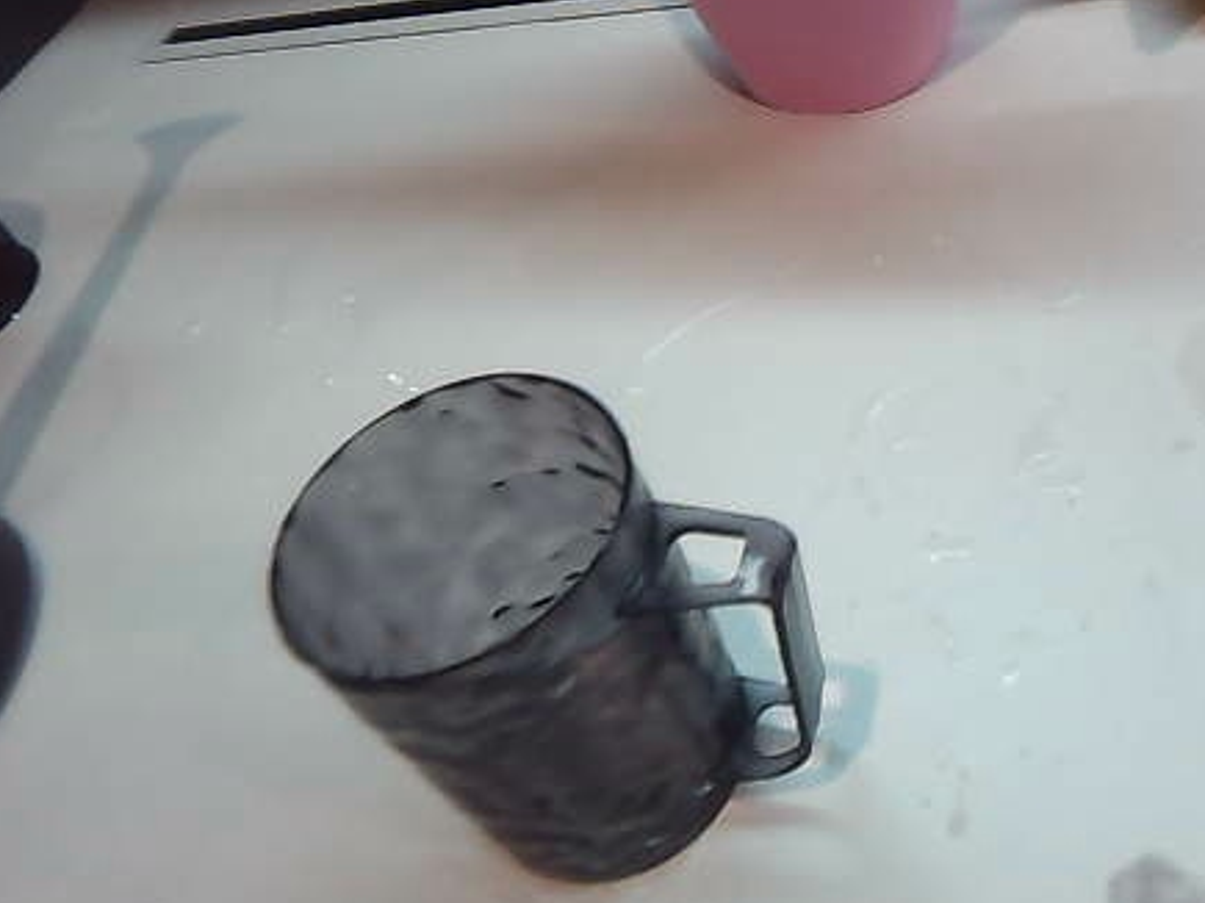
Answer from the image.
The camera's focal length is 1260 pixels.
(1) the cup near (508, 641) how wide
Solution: 7.3 cm
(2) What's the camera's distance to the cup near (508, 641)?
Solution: 22.6 cm
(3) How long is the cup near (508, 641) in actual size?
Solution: 12.1 cm
